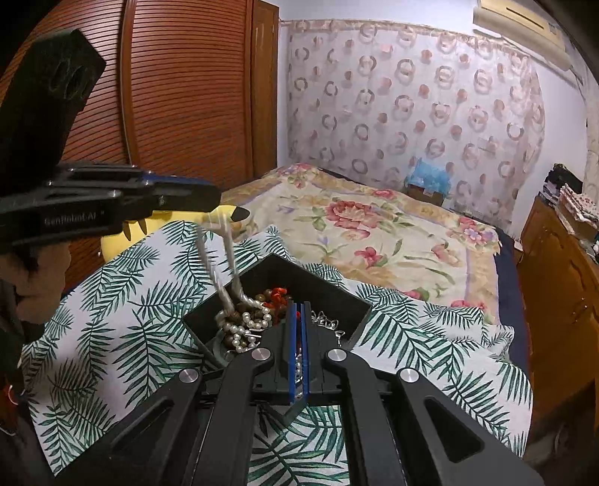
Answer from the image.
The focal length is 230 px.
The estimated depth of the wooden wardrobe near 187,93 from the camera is 774 millimetres.
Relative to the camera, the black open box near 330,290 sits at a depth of 227 millimetres.
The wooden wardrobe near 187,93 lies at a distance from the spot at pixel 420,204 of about 1313 millimetres.
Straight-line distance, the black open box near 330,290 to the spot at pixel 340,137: 1990 millimetres.
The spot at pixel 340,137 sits 1868 millimetres from the camera.
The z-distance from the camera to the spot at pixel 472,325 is 423 millimetres.
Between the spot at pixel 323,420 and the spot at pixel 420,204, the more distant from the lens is the spot at pixel 420,204.
